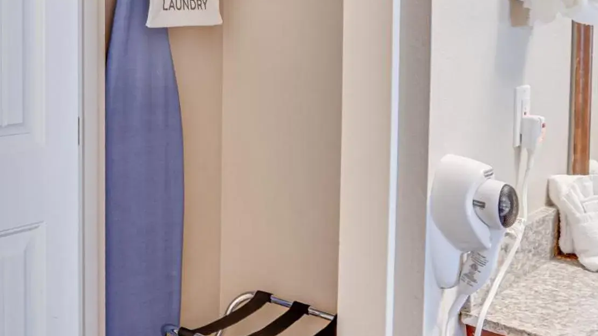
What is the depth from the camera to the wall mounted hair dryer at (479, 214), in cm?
113.0
